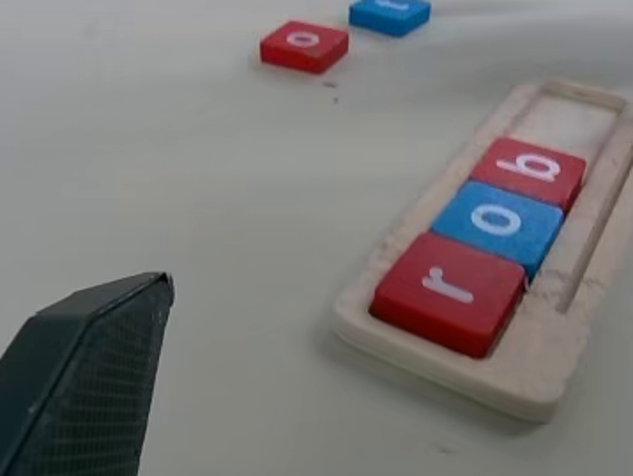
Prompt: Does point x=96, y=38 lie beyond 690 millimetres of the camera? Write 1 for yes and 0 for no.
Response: 0

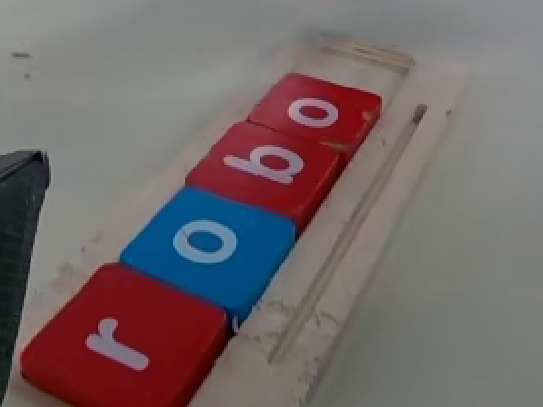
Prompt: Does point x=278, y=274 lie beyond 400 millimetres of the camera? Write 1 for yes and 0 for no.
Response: 0

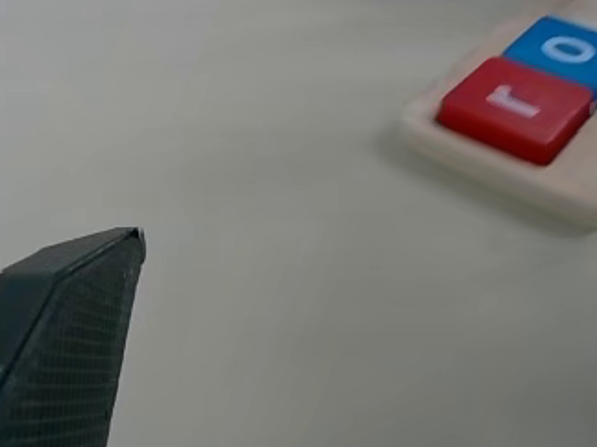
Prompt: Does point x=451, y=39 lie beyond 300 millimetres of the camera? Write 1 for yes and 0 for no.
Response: 0

